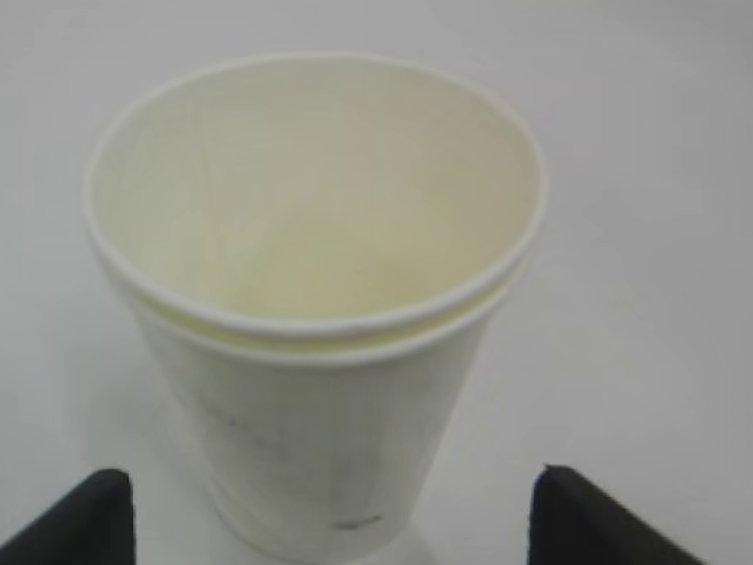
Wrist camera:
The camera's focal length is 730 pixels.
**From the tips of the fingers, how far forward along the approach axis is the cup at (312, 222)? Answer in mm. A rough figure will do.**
about 60 mm

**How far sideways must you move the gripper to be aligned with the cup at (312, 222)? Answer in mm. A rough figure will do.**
4 mm left

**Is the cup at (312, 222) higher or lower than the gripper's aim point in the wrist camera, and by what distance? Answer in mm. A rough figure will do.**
37 mm up

